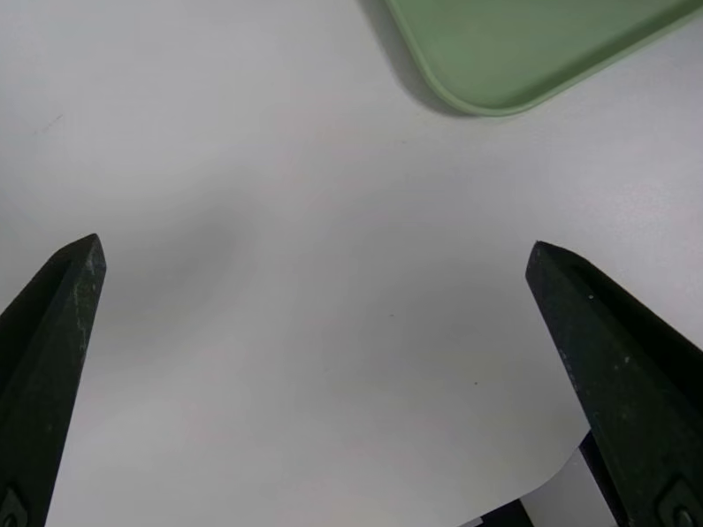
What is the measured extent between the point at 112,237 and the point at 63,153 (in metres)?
0.043

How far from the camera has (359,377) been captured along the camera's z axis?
26.7cm

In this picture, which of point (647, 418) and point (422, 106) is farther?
point (422, 106)

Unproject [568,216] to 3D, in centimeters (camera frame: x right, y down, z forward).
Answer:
(9.4, -2.1, 26.8)

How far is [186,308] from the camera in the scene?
0.254 meters

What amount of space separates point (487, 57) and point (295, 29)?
8.2 centimetres

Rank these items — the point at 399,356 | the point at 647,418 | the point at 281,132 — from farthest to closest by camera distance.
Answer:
the point at 399,356, the point at 281,132, the point at 647,418

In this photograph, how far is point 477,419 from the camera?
0.277 metres

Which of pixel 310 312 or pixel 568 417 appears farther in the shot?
pixel 568 417

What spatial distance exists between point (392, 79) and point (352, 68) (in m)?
0.018

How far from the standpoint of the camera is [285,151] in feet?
0.818

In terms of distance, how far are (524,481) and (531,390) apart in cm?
4.7

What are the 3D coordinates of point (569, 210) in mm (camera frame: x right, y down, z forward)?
(95, -23, 267)

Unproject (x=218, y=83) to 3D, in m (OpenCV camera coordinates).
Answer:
(-0.058, -0.078, 0.242)

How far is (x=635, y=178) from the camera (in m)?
0.268

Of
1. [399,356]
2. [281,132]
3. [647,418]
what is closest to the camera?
[647,418]

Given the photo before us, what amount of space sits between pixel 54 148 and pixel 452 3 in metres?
0.181

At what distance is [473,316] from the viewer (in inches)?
10.60

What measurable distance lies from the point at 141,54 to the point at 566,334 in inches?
8.11

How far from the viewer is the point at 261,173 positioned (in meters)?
0.249

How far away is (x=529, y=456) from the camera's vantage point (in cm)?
28.3

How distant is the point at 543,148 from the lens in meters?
0.262

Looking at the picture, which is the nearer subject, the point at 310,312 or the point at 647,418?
the point at 647,418
